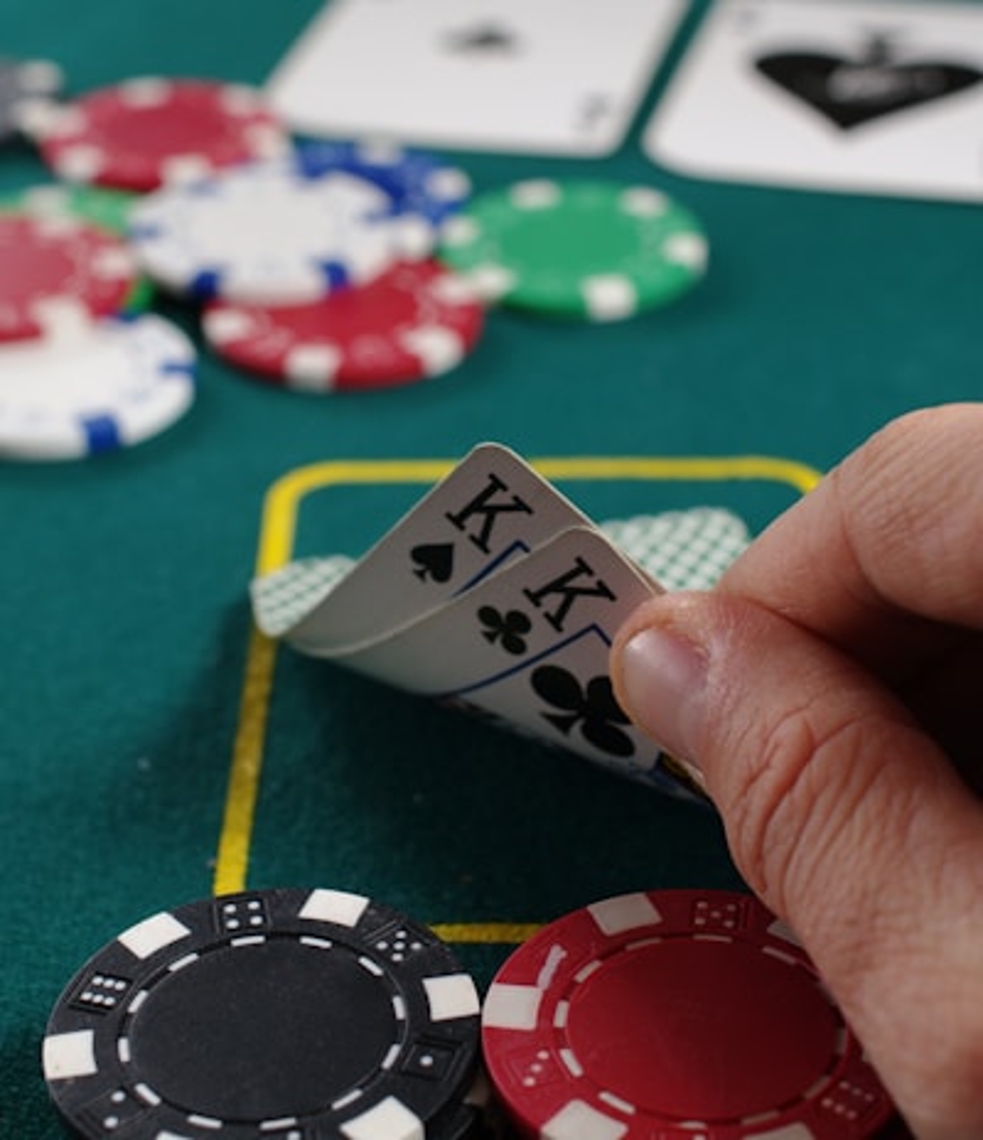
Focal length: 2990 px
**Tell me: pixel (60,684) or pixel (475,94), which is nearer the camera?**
Pixel (60,684).

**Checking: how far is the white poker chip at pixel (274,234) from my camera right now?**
Roughly 42.6 centimetres.

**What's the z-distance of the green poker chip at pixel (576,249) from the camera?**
Roughly 43.2 centimetres.

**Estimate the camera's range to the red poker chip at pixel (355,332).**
Roughly 41.0 centimetres.

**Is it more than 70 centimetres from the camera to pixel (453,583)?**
No.

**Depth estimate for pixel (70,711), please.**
Roughly 34.0 centimetres.

